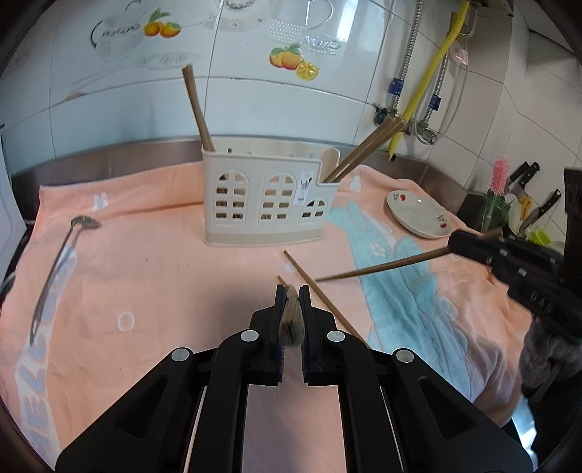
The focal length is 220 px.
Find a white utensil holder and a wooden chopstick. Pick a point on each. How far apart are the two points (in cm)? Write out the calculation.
White utensil holder: pixel (265, 193), depth ≈ 27.9 cm
Wooden chopstick: pixel (188, 72), depth ≈ 16.2 cm
Gap across the image ≈ 12.9 cm
Depth gap = 27.9 − 16.2 = 11.7 cm
Straight-line distance = √(gap across the image² + depth gap²) = √(12.9² + 11.7²) = 17.4 cm
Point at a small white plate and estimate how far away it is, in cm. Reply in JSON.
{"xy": [419, 214], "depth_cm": 51.8}
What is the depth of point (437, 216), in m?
0.502
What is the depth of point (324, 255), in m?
0.348
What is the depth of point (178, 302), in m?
0.232
